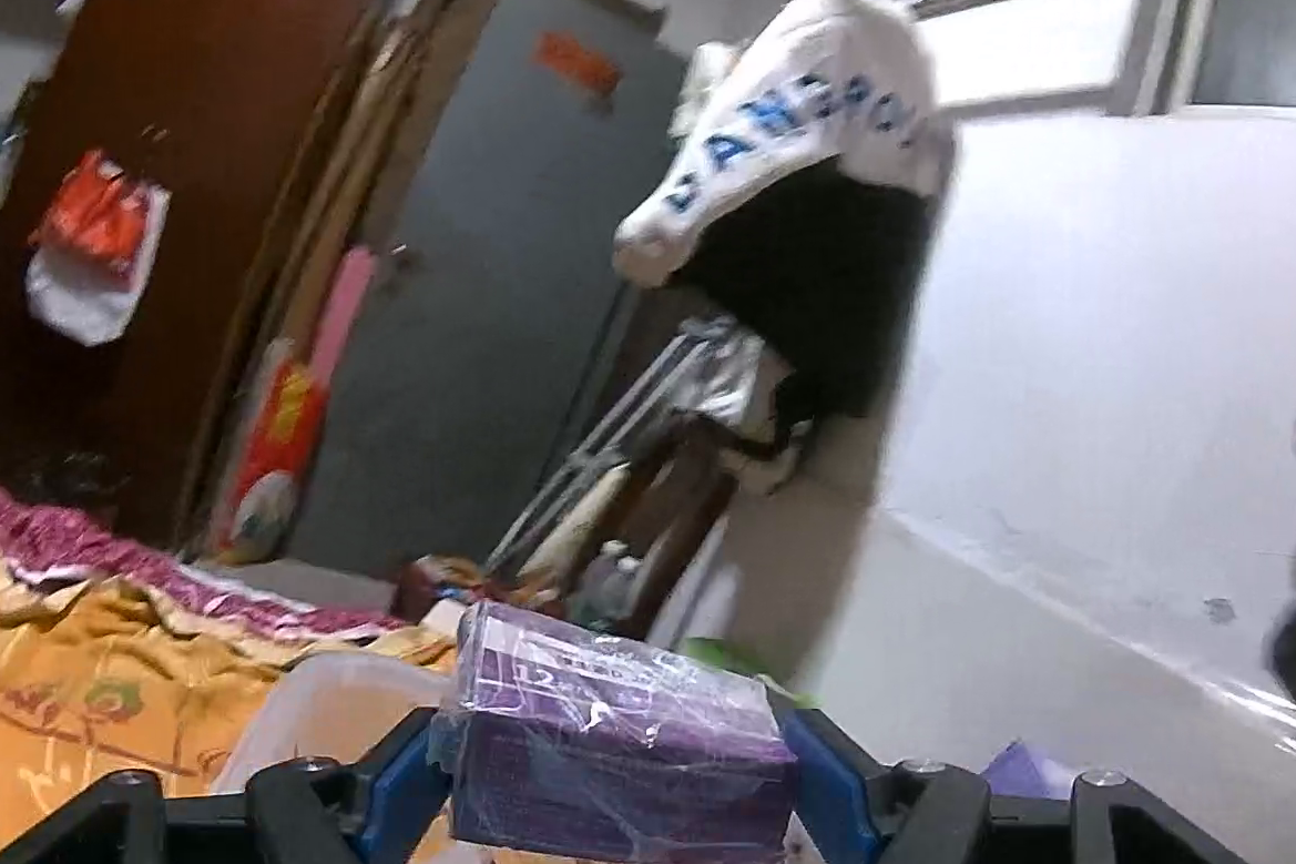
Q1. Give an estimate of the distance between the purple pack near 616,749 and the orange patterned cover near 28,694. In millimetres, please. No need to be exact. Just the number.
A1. 802

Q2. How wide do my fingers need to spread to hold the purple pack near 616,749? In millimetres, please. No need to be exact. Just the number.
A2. 56

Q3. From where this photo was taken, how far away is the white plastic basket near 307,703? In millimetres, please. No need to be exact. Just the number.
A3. 280

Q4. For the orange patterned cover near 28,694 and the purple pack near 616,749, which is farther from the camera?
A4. orange patterned cover

